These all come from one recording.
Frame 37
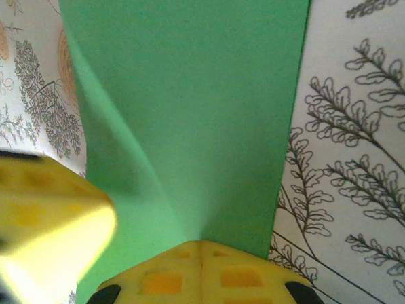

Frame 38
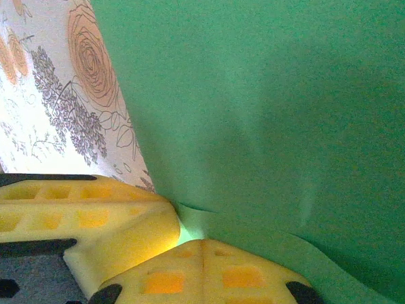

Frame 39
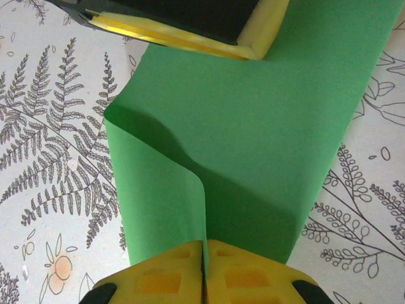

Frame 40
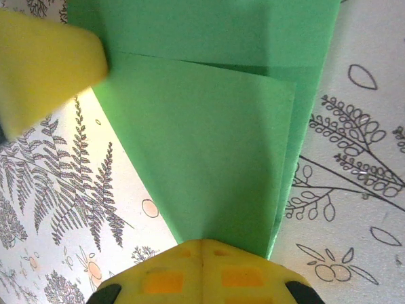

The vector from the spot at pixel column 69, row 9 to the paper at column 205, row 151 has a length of 7.7 centimetres.
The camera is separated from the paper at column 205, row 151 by 7.9 centimetres.
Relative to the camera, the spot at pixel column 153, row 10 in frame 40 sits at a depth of 7.7 centimetres.
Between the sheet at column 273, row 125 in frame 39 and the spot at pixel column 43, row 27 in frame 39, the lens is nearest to the sheet at column 273, row 125 in frame 39.
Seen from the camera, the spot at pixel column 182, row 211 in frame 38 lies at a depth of 9.5 centimetres.
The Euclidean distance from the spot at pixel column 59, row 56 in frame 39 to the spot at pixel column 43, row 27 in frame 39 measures 3.0 centimetres.
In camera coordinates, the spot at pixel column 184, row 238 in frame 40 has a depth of 9.6 centimetres.
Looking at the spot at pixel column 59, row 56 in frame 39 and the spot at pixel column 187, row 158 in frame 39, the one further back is the spot at pixel column 59, row 56 in frame 39.
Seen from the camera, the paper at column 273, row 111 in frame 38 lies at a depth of 5.6 centimetres.
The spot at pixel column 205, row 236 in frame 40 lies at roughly 9.0 centimetres from the camera.
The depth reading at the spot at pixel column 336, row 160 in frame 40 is 6.3 centimetres.
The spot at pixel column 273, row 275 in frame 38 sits 6.6 centimetres from the camera.
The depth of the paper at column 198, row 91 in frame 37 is 7.4 centimetres.
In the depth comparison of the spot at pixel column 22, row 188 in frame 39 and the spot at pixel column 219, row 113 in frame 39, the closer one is the spot at pixel column 219, row 113 in frame 39.
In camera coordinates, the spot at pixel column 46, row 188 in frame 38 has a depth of 9.5 centimetres.
